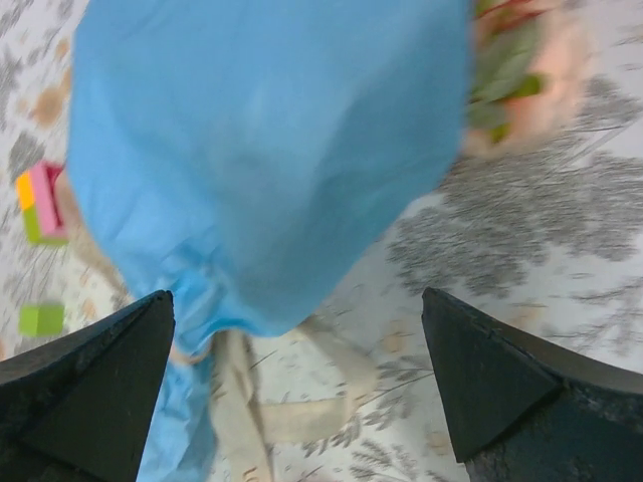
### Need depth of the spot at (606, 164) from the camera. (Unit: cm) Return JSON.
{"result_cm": 23.4}

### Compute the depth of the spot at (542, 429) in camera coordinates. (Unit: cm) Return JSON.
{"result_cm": 7.7}

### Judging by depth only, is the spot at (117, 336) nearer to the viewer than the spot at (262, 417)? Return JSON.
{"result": true}

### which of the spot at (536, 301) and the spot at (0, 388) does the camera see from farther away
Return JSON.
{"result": "spot at (536, 301)"}

